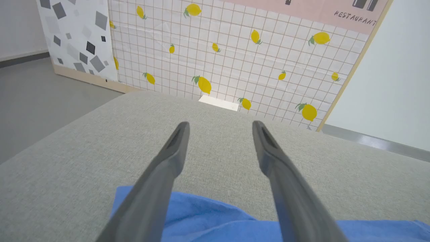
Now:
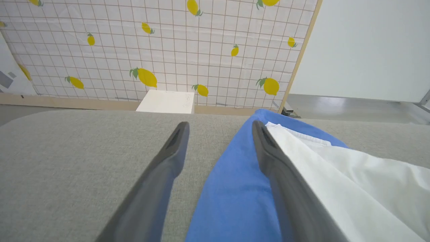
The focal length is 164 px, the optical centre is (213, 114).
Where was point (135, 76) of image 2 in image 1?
[196, 82]
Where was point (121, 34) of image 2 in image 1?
[195, 48]
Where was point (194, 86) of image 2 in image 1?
[239, 99]
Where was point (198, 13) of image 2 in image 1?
[258, 42]
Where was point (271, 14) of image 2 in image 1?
[320, 51]
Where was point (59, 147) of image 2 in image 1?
[172, 111]
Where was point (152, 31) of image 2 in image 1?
[219, 50]
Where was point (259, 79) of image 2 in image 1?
[299, 104]
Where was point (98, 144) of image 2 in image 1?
[194, 115]
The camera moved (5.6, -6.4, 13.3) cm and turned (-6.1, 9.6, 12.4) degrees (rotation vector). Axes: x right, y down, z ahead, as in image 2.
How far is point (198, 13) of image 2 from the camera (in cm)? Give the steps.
Same point in image 1: (258, 42)
Lens distortion: small
Without the rotation = (258, 42) rotated by (6.1, -9.6, -12.4) degrees = (213, 17)
Shift in x = 213 - 198 = 15 px
Pixels from centre = 213 - 213 = 0 px
Depth = (focal length * move right - pixels from centre * move ahead) / shift = (164 * 5.6 - 0 * 13.3) / 15 = (918.4 - 0) / 15 = 918.4 / 15 = 61.2 cm
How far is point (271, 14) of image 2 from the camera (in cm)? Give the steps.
Same point in image 1: (320, 51)
Lens distortion: small
Without the rotation = (320, 51) rotated by (6.1, -9.6, -12.4) degrees = (272, 18)
Shift in y = 18 - 14 = 4 px, too small to triangulate
Depth by eye ≈ 62.6 cm
